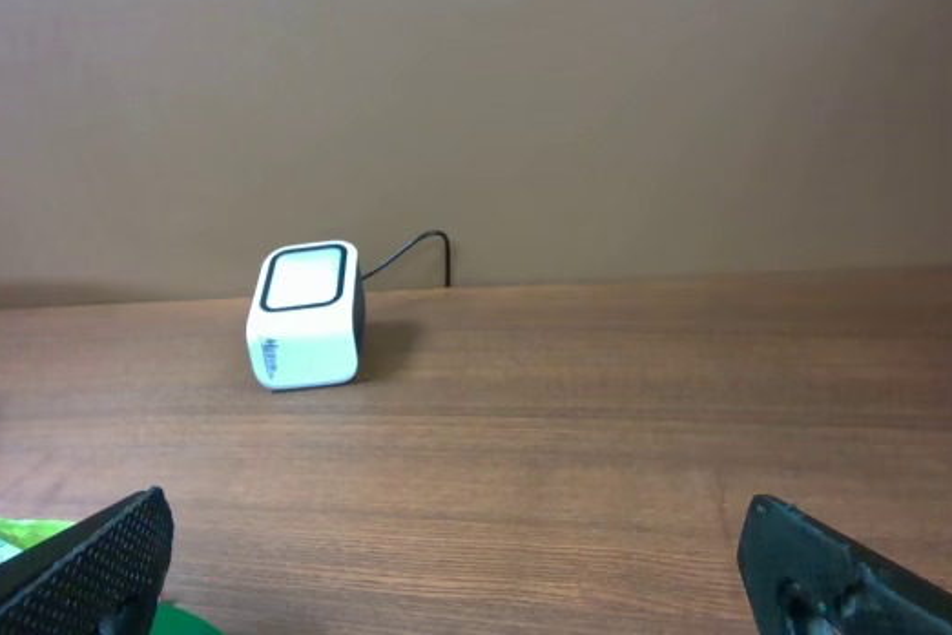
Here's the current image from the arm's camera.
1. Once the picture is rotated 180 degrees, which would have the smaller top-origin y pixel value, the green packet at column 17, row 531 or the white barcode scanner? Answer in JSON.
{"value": "the green packet"}
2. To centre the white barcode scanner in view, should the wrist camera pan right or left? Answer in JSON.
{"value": "left"}
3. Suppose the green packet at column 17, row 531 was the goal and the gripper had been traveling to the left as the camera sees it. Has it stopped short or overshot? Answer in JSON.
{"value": "stopped short"}
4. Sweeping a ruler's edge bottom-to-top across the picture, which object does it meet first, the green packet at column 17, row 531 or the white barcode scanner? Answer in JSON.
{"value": "the green packet"}
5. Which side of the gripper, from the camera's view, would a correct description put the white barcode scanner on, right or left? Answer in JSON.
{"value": "left"}
